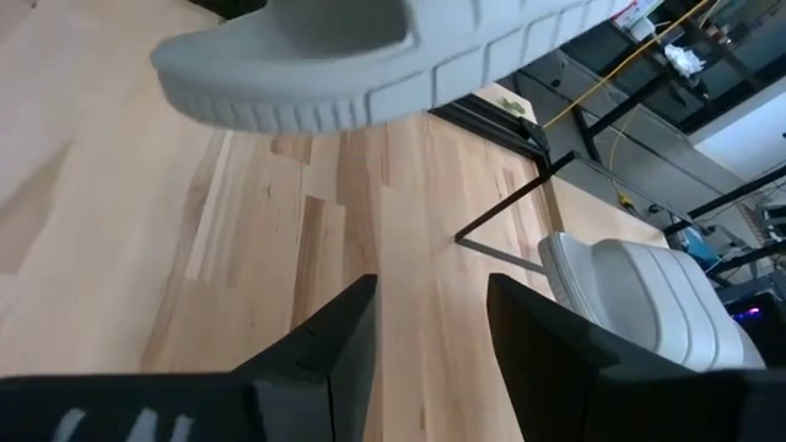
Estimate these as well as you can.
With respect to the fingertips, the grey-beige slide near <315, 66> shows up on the left side of the frame.
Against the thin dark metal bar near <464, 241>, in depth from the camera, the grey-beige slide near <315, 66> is closer.
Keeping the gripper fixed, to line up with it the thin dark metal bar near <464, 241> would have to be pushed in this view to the left.
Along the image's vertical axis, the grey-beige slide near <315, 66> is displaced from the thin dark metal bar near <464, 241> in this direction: up.
